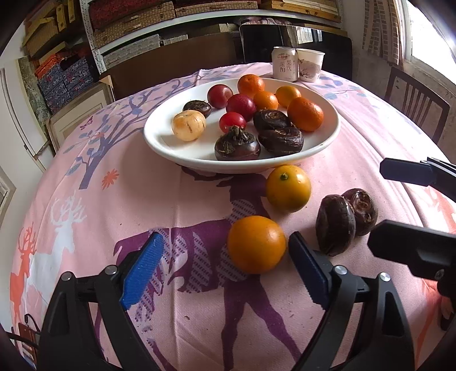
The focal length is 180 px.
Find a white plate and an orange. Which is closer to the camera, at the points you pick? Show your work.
White plate: pixel (157, 124), depth ≈ 21.8 cm
Orange: pixel (257, 241), depth ≈ 9.4 cm
Depths: 9.4 < 21.8
Closer: orange
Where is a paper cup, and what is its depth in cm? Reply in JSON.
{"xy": [309, 59], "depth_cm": 29.5}
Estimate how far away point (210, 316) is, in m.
0.09
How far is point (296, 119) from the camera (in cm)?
17.7
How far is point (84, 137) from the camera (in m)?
0.33
